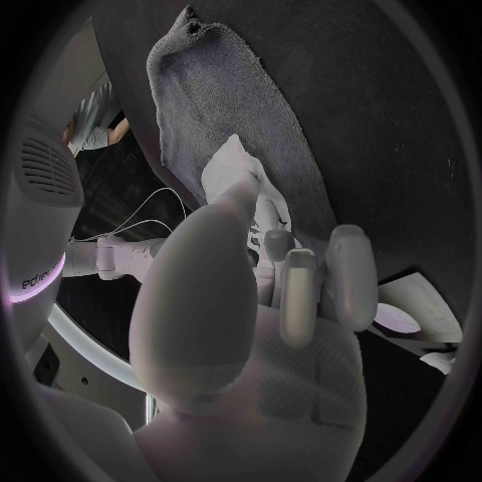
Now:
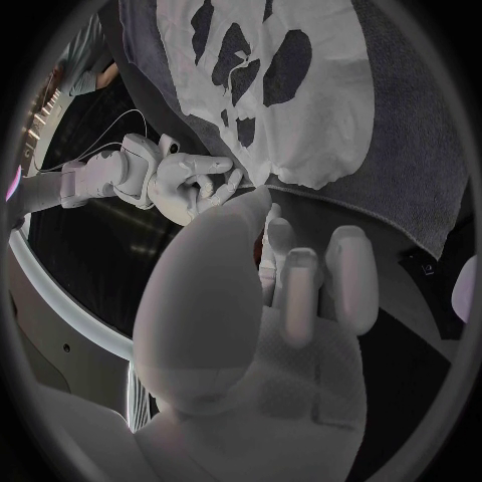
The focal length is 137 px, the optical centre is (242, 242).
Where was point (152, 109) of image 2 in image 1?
[176, 189]
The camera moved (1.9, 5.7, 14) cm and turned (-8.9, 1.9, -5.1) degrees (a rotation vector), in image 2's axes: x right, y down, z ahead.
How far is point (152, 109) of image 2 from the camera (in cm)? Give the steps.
Same point in image 1: (176, 189)
Lens distortion: too large to triangulate
Estimated depth ≈ 25.5 cm
